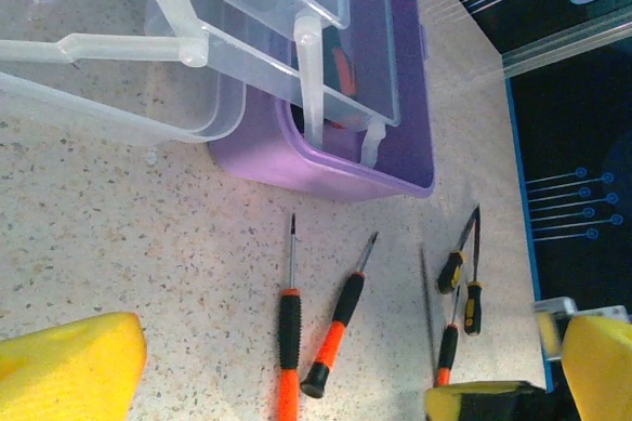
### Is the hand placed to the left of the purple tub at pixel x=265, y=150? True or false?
False

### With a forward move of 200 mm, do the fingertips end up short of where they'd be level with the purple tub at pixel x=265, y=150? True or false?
False

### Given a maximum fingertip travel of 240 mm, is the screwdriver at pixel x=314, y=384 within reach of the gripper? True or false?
True

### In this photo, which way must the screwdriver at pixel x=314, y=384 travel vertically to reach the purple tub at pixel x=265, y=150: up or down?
Up

